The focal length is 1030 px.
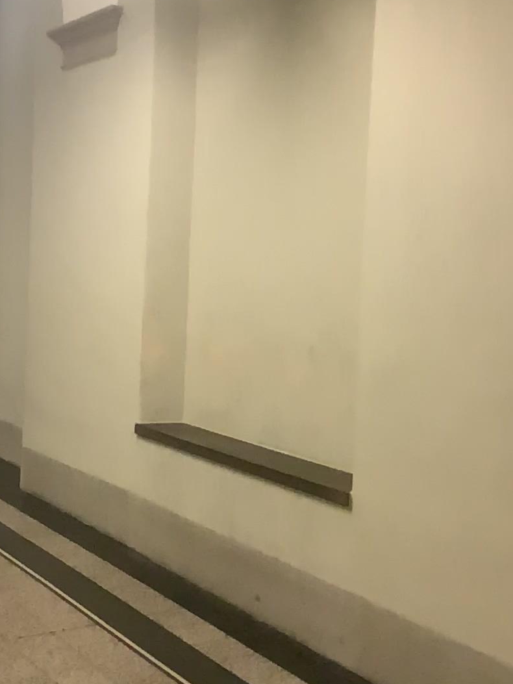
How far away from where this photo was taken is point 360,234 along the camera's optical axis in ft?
14.0

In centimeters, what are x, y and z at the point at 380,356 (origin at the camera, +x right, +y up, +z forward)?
(48, -6, 403)

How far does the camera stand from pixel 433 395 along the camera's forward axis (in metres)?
3.81

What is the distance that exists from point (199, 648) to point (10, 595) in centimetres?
104

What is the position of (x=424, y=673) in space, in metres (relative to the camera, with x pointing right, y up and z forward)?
(0.61, -1.20, 3.84)

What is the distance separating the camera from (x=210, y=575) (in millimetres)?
5046

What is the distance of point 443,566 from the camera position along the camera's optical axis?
12.4 feet

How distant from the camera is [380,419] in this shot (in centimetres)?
404

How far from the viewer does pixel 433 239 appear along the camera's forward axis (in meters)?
3.80

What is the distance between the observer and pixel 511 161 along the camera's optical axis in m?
3.48

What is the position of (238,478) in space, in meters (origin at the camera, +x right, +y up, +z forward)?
(-0.08, -0.64, 4.89)

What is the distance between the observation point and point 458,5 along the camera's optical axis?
367 centimetres

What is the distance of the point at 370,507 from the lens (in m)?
4.11
